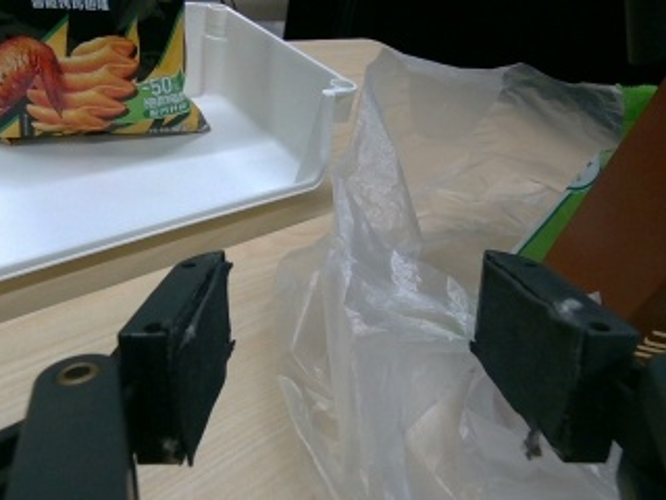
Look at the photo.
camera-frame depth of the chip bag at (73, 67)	11.0 inches
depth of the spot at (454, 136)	9.2 inches
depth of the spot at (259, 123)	15.6 inches
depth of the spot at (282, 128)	14.7 inches
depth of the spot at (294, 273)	10.2 inches
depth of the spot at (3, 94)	11.0 inches
